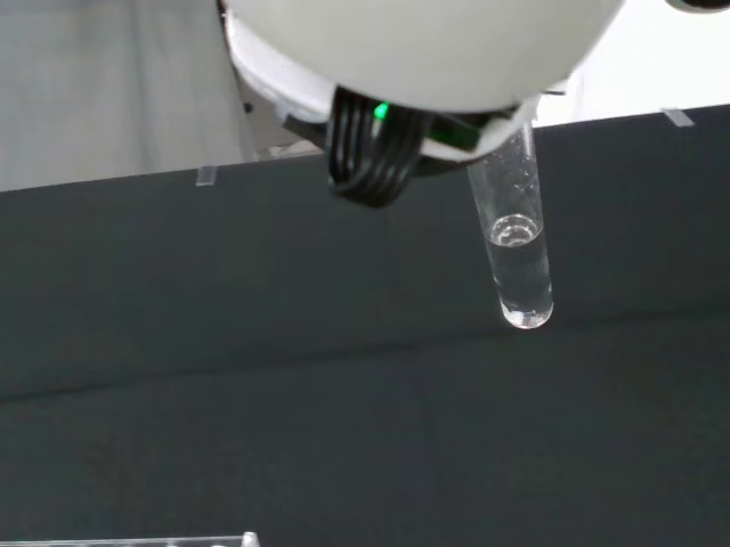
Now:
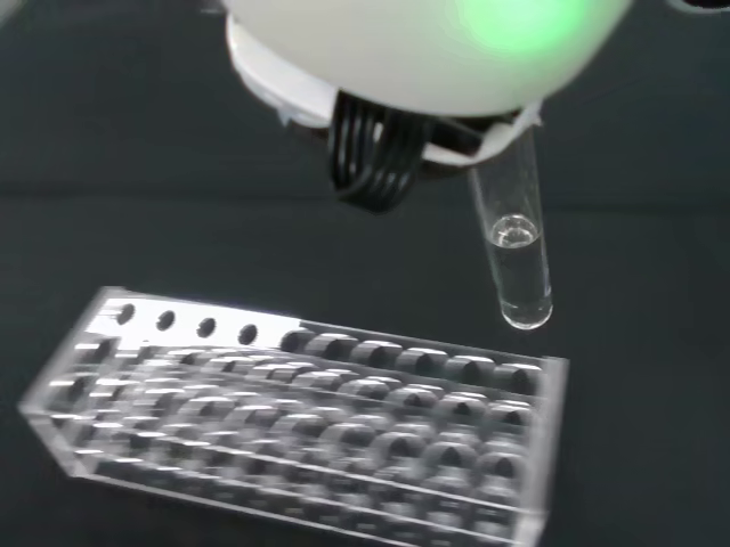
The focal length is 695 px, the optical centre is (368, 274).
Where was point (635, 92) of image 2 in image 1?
[369, 239]
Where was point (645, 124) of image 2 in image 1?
[376, 268]
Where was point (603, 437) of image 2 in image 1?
out of view
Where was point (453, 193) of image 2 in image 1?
[201, 361]
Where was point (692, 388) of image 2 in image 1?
[413, 520]
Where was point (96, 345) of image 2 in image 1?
out of view
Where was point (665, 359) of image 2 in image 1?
[389, 495]
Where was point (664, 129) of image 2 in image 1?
[393, 270]
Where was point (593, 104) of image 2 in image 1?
[333, 255]
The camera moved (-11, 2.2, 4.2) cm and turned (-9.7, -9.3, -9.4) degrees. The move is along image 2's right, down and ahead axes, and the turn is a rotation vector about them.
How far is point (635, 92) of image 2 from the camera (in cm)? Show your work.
In image 1: (369, 239)
Lens distortion: small
With the camera's turn undone = (369, 239) rotated by (9.7, 9.3, 9.4) degrees = (500, 128)
Disparity in x = 500 - 635 = -135 px
Pixels from centre = 500 - 368 = 132 px
Depth = (focal length × move right - pixels from centre × move ahead) / disparity = (695 × (-11) - 132 × 4.2) / (-135) = (-7645 - 554.4) / (-135) = -8199.4 / (-135) = 60.7 cm
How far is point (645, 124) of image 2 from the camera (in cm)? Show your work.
In image 1: (376, 268)
Lens distortion: small
With the camera's turn undone = (376, 268) rotated by (9.7, 9.3, 9.4) degrees = (502, 159)
Disparity in x = 502 - 645 = -143 px
Pixels from centre = 502 - 368 = 134 px
Depth = (focal length × move right - pixels from centre × move ahead) / disparity = (695 × (-11) - 134 × 4.2) / (-143) = (-7645 - 562.8) / (-143) = -8207.8 / (-143) = 57.4 cm
